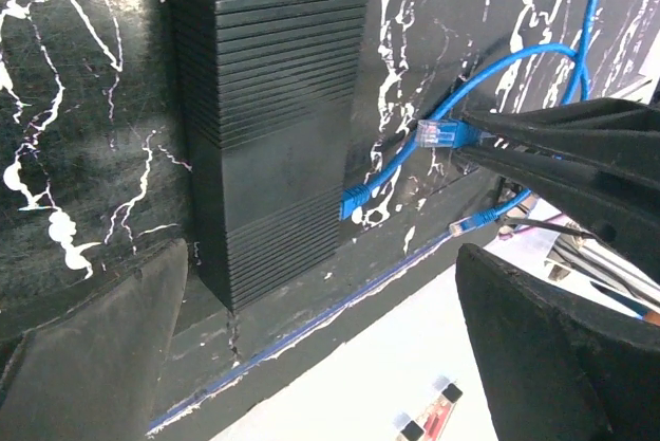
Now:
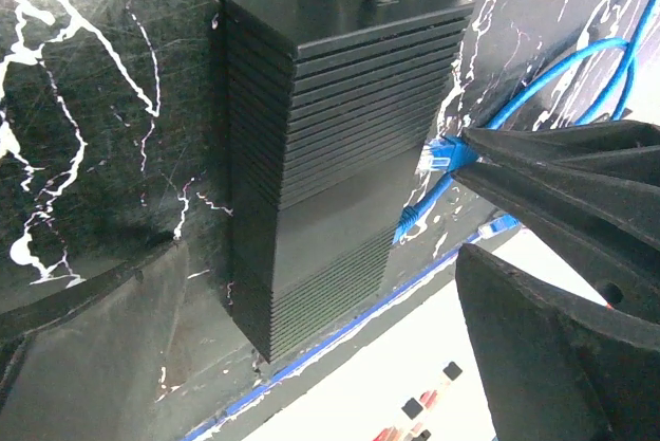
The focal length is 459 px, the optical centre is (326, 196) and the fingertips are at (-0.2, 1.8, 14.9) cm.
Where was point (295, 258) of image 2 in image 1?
[243, 201]
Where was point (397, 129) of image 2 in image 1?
[322, 88]
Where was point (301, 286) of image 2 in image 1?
[253, 232]
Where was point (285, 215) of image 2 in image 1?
[228, 154]
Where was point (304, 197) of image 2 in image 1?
[244, 140]
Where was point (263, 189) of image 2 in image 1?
[208, 133]
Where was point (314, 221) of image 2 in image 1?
[256, 166]
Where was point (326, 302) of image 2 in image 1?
[282, 256]
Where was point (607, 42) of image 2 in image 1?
[544, 47]
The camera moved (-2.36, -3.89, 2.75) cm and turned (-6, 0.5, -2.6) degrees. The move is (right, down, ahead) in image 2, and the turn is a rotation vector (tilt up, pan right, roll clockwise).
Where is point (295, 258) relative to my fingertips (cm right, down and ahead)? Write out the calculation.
Same point in image 1: (243, 201)
Lens distortion: small
Without the rotation = (243, 201) rotated by (6, -0.5, 2.6) degrees = (239, 149)
Parallax in y = 149 - 258 = -109 px
Pixels from centre = 149 - 196 = -47 px
Depth = (focal length * move down - pixels from centre * move ahead) / parallax = (459 * (-3.89) - (-47) * 2.75) / (-109) = (-1785.51 - (-129.25)) / (-109) = -1656.26 / (-109) = 15.2 cm
Right of the camera = (x - centre x) * depth / focal length = (295 - 326) * 15.2 / 459 = -1.0 cm
Down from the camera = (y - centre y) * depth / focal length = (258 - 196) * 15.2 / 459 = 2.1 cm
From the fingertips = (right, down, depth) - fingertips = (-1.0, 2.1, 15.2) - (-0.2, 1.8, 14.9) = (-0.8, 0.3, 0.3) cm
Is that point where the fingertips would close? yes
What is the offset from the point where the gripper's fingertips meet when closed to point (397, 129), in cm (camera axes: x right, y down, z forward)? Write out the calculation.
Same point in image 1: (322, 88)
Lens distortion: small
Without the rotation = (322, 88) rotated by (6, -0.5, 2.6) degrees = (324, 36)
Parallax in y = 36 - 129 = -93 px
Pixels from centre = 36 - 196 = -160 px
Depth = (focal length * move down - pixels from centre * move ahead) / parallax = (459 * (-3.89) - (-160) * 2.75) / (-93) = (-1785.51 - (-440)) / (-93) = -1345.51 / (-93) = 14.5 cm
Right of the camera = (x - centre x) * depth / focal length = (397 - 326) * 14.5 / 459 = 2.2 cm
Down from the camera = (y - centre y) * depth / focal length = (129 - 196) * 14.5 / 459 = -2.1 cm
From the fingertips = (right, down, depth) - fingertips = (2.2, -2.1, 14.5) - (-0.2, 1.8, 14.9) = (2.4, -3.9, -0.4) cm
Is that point where the fingertips would close? no
